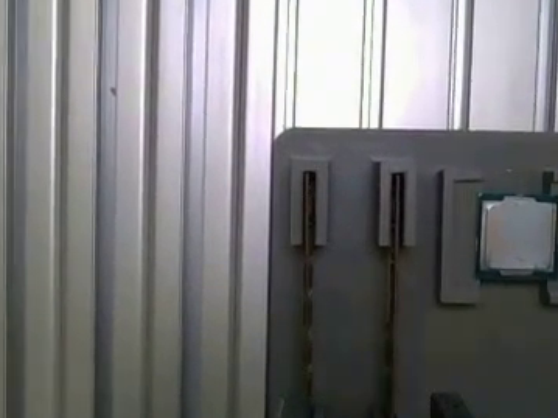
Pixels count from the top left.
| distance camera to the ram at (390, 292) (m) | 0.266 |
| camera range to the grey holder at (529, 355) (m) | 0.266 |
| line length the ram at (390, 292) to the grey holder at (529, 355) (m) | 0.069 |
